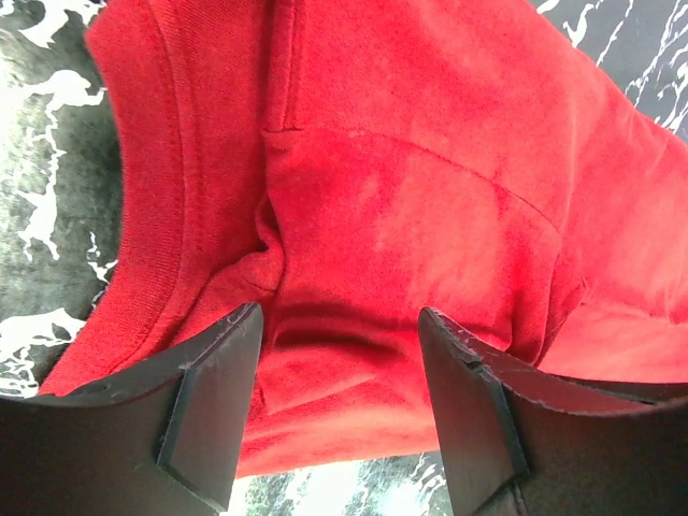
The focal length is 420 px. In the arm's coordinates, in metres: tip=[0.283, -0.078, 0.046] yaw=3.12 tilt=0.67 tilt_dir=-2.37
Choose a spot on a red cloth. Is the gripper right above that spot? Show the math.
Red cloth: pixel (347, 166)
Going straight down, the gripper lands at: (312, 289)
Offset right in the picture ≈ 0.018 m
Offset up in the picture ≈ 0.047 m
Picture right, in the arm's axes = (cos(yaw), sin(yaw)) = (cos(3.12), sin(3.12)) = (-1.000, 0.022)
Picture up, in the arm's axes = (-sin(yaw), cos(yaw)) = (-0.022, -1.000)
Move = offset right * picture right + offset up * picture up = 0.018 * (-1.000, 0.022) + 0.047 * (-0.022, -1.000) = (-0.019, -0.047) m
Target = tip + move = (0.283, -0.078) + (-0.019, -0.047) = (0.264, -0.125) m
Distance to move = sqrt((-0.019)^2 + (-0.047)^2) = 0.051 m
Lined up (within 0.02 m)? 0.051 >= 0.02, so no
